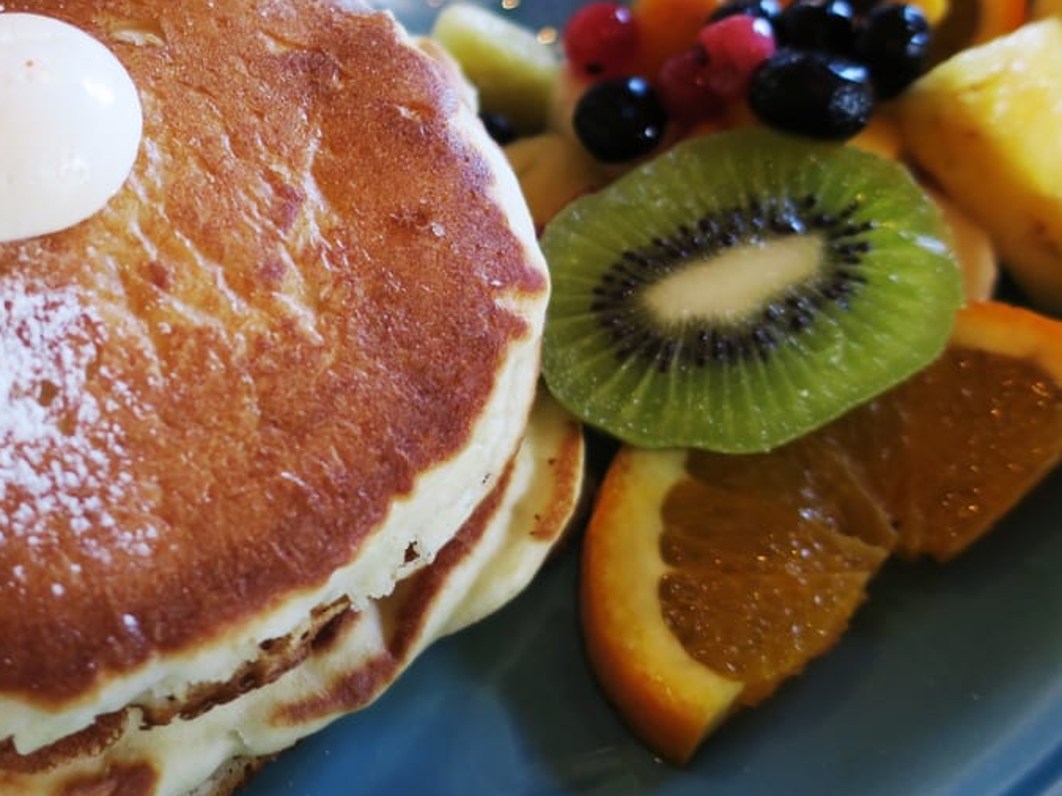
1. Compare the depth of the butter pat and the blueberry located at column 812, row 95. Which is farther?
blueberry
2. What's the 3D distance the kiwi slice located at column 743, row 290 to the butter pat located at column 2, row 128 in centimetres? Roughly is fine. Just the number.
10
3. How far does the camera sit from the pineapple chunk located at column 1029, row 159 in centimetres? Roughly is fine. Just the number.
23
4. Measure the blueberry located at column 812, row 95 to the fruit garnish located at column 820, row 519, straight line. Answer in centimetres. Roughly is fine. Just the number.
5
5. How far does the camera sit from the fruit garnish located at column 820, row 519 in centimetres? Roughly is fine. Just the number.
22
